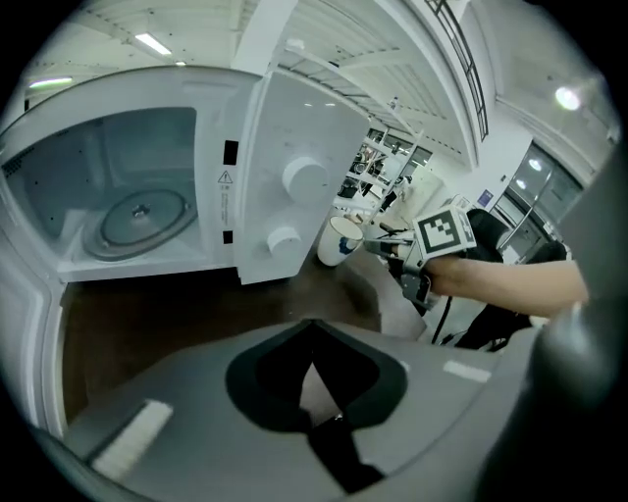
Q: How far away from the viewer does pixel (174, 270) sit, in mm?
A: 159 mm or so.
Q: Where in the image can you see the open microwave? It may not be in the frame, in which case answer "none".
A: (275, 195)
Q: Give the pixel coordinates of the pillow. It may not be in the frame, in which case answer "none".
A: none
